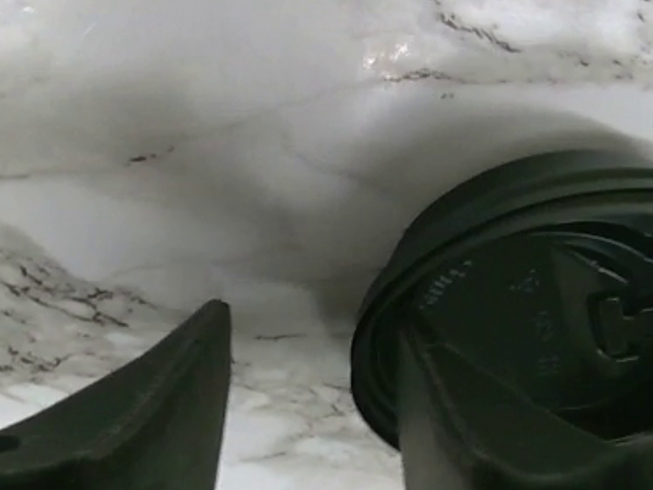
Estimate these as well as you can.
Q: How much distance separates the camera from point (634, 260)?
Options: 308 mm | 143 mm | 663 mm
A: 143 mm
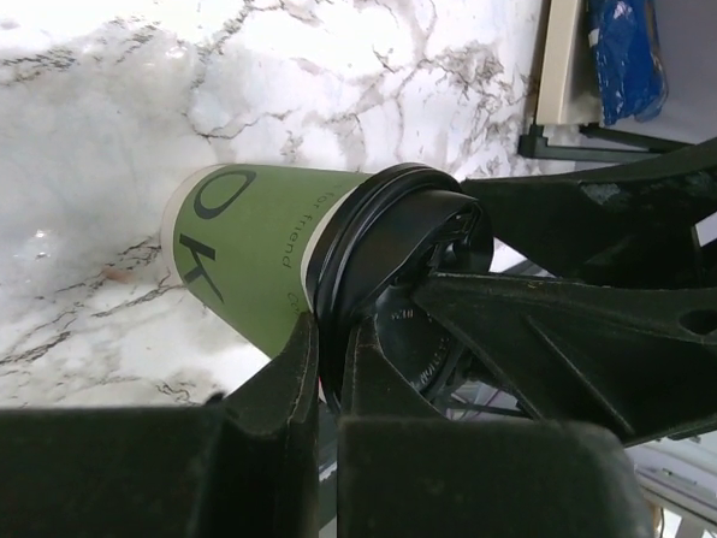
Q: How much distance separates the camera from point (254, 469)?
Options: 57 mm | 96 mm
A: 57 mm
